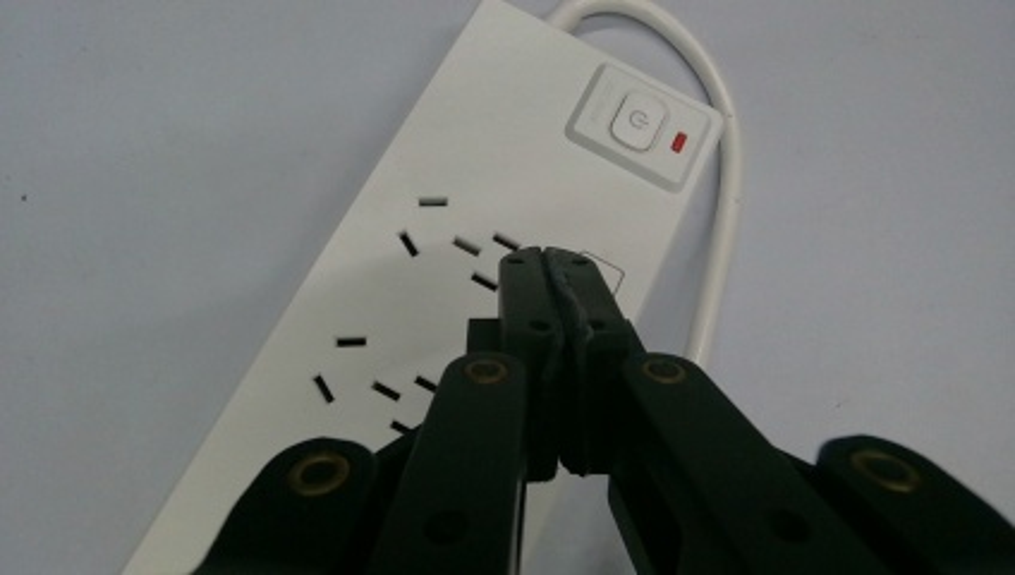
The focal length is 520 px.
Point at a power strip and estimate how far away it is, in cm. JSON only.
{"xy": [551, 149], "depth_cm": 15.1}
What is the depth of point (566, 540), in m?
0.152
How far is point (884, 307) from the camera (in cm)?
17.6
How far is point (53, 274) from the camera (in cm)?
15.4
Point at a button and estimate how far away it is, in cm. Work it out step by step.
Location: (640, 118)
Endpoints: (619, 110), (657, 130)
Apparent span = sqrt((657 - 619)^2 + (130 - 110)^2) = 43 px
True span ≈ 1.3 cm
Distance = focal length * true span / apparent span = 520 * 1.3 / 43 = 15.7 cm
